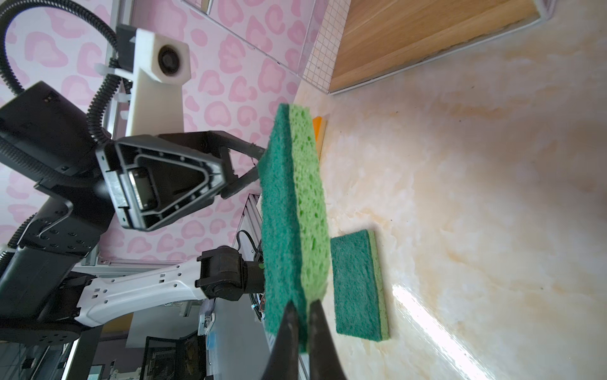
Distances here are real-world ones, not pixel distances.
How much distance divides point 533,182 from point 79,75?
772 millimetres

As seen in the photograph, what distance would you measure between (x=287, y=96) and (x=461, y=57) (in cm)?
50.1

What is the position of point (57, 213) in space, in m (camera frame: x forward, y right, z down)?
(0.211, -0.244, 0.021)

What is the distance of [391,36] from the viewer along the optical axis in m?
0.304

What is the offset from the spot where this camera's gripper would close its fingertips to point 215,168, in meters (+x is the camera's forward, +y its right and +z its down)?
(0.043, -0.055, -0.064)

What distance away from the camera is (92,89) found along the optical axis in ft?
1.592

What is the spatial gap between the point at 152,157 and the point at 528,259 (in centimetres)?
28.4

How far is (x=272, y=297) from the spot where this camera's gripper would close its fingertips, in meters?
0.017

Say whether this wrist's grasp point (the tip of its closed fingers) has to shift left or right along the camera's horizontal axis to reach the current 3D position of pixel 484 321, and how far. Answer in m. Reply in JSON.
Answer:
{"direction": "right", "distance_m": 0.151}

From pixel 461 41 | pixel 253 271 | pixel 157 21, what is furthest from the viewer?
pixel 157 21

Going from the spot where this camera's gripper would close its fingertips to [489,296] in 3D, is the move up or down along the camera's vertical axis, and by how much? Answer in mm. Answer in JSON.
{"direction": "down", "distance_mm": 31}

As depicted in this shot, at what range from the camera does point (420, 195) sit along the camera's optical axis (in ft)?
0.784

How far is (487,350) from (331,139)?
0.325 m

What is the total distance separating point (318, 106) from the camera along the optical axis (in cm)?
46.4

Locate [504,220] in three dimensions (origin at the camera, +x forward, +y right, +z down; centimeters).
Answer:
(17.6, 16.8, 2.3)

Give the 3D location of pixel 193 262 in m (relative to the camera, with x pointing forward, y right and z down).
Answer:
(0.405, -0.207, 0.129)

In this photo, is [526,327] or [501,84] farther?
[501,84]

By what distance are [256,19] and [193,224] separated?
0.597 metres

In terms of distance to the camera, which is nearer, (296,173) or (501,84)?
(296,173)

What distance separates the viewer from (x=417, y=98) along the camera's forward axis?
26.5 cm

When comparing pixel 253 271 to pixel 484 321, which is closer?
pixel 484 321

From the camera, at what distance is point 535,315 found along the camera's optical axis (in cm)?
15.2

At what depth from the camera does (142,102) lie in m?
0.165

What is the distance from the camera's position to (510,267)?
16.8cm

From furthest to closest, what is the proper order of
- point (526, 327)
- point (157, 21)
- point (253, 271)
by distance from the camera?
point (157, 21) → point (253, 271) → point (526, 327)

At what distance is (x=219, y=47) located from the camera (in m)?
0.544

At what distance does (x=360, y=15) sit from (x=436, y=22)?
174mm
